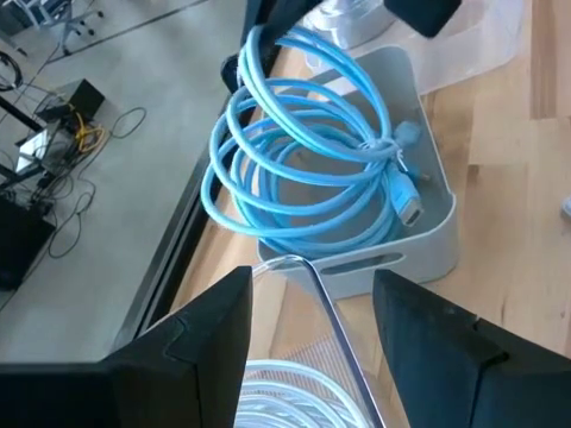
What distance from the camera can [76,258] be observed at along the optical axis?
2.203 meters

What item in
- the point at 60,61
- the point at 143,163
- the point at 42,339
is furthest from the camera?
the point at 60,61

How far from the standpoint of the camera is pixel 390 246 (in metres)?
0.243

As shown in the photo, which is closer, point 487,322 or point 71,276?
point 487,322

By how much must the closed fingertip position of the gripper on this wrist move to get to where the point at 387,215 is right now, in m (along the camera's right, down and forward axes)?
(0.064, -0.019, 0.167)

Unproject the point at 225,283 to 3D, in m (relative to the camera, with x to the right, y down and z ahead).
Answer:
(-0.015, 0.017, 0.094)

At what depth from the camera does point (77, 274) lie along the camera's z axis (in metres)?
2.116

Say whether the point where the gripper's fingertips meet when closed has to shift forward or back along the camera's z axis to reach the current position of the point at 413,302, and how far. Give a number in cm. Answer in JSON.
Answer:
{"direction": "back", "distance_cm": 2.7}

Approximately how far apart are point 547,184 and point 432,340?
0.906 feet

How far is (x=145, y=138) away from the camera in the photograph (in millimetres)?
2613

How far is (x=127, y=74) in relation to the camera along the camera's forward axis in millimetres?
3353

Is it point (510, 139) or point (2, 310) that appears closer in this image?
point (510, 139)

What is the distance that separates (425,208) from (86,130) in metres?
3.282

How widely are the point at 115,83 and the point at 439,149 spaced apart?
3.594 metres

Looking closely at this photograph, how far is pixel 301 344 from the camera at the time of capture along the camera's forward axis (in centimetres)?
31.3

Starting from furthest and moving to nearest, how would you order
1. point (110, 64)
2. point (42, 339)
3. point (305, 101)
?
point (110, 64)
point (42, 339)
point (305, 101)

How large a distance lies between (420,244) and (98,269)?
2.146 meters

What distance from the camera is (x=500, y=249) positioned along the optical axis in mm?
280

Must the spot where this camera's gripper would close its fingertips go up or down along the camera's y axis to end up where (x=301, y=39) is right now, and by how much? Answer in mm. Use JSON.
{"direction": "up", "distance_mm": 145}

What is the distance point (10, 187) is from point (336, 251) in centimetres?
328.1

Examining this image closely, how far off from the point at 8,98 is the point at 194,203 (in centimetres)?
365.7

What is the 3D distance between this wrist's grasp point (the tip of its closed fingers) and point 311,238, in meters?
0.172

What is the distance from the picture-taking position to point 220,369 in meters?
0.073

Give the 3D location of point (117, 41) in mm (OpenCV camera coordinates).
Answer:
(-1749, -1797, 3960)

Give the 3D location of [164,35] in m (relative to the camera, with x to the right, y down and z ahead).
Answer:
(-1.093, -1.618, 3.461)

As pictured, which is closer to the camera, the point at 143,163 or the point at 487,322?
the point at 487,322

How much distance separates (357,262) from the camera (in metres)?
0.264
